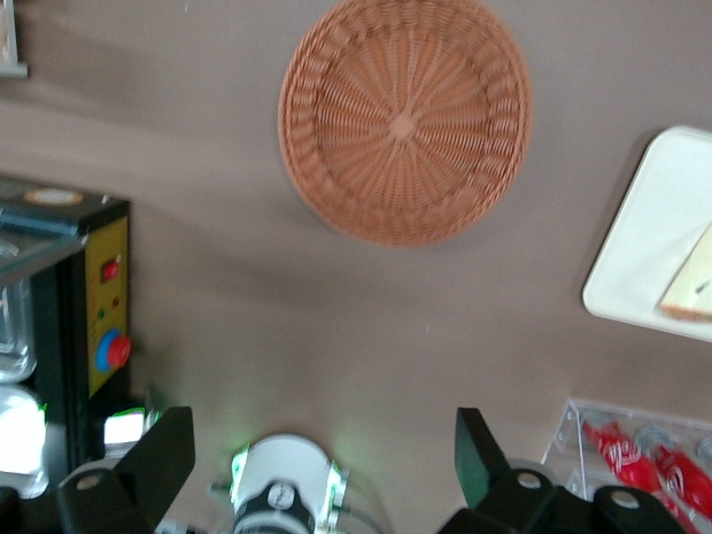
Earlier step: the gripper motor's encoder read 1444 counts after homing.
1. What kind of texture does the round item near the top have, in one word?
Woven
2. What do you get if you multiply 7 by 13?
Multiplying 7 by 13 gives 91.
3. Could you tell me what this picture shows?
A robot's wrist camera looks over a greyish-brown surface with a round wicker basket, a white tray holding a pale item, a clear container of red items, and a black and yellow machine with a red knob.
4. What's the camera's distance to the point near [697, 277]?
623 mm
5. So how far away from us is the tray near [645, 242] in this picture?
608 mm
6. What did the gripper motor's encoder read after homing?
It read 1444 counts.
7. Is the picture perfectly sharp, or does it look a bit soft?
It looks a bit soft and slightly grainy.
